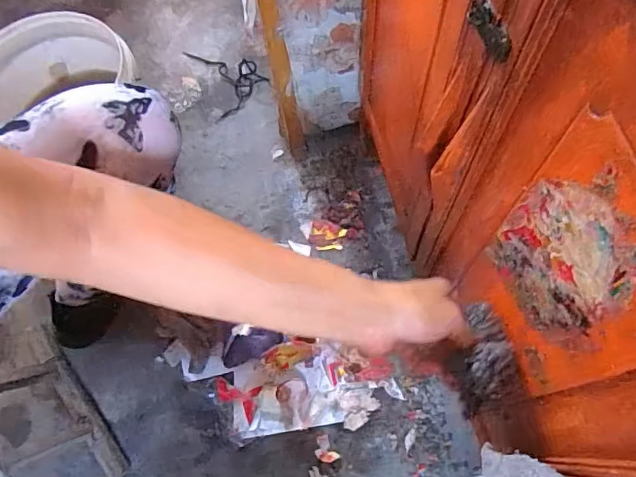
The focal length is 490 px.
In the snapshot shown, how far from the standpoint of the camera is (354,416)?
2.509 ft

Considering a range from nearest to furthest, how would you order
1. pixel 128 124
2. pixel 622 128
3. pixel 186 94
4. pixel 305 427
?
pixel 622 128, pixel 128 124, pixel 305 427, pixel 186 94

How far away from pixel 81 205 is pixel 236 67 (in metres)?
0.777

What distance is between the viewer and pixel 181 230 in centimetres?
37.2

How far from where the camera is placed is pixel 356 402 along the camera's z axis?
0.770 meters

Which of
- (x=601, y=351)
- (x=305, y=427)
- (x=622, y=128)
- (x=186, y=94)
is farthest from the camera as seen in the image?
(x=186, y=94)

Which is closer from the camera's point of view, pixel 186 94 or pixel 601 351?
pixel 601 351

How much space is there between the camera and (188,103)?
3.367 ft

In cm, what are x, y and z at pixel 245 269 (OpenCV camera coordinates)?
(-5.5, 2.4, 37.7)

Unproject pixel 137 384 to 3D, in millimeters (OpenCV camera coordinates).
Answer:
(-290, 234, 798)

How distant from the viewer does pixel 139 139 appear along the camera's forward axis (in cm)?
44.4

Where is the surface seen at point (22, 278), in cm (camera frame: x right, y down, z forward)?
(-28.6, 3.9, 48.4)

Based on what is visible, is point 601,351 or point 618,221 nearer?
point 618,221

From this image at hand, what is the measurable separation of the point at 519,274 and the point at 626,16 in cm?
19.7

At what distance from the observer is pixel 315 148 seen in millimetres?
941

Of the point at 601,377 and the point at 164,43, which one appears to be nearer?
the point at 601,377

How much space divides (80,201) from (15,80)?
2.251 ft

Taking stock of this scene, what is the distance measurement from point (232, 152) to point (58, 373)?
1.591ft

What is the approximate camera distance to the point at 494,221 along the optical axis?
15.01 inches

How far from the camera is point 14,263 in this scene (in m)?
0.344

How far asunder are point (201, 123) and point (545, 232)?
0.819 metres

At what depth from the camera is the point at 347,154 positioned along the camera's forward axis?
3.058ft

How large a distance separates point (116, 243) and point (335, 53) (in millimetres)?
496
